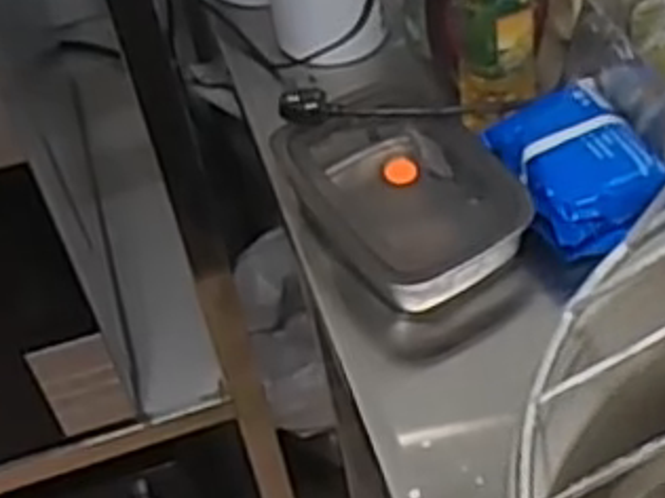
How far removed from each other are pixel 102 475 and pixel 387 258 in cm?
45.4

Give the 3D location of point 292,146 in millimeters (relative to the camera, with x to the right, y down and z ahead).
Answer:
(-29, -75, 886)

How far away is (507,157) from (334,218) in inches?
5.28

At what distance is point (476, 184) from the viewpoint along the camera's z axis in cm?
94.1

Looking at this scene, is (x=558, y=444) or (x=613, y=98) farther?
(x=613, y=98)

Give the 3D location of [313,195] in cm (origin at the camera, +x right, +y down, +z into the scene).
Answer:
(-1.4, -3.9, 87.2)

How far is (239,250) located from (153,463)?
0.27 metres

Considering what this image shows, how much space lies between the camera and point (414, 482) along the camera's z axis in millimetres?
769

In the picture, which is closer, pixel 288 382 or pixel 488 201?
pixel 488 201

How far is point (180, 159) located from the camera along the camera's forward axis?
868 millimetres

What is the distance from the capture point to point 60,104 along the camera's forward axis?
129.7 cm

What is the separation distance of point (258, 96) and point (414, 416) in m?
0.33

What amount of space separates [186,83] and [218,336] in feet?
1.34

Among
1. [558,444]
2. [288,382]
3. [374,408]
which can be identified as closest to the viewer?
[558,444]

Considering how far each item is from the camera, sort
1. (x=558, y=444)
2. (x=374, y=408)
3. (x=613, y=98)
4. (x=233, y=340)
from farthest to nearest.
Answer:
1. (x=233, y=340)
2. (x=613, y=98)
3. (x=374, y=408)
4. (x=558, y=444)

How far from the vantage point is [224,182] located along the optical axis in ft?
4.33

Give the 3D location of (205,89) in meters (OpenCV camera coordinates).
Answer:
(-0.136, -0.172, 1.303)

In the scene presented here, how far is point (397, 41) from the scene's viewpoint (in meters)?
1.04

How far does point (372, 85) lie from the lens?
1.00m

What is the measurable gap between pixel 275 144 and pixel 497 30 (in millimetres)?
183

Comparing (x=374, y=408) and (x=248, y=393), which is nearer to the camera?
(x=374, y=408)

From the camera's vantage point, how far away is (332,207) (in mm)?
863

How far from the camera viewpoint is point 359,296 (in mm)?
866
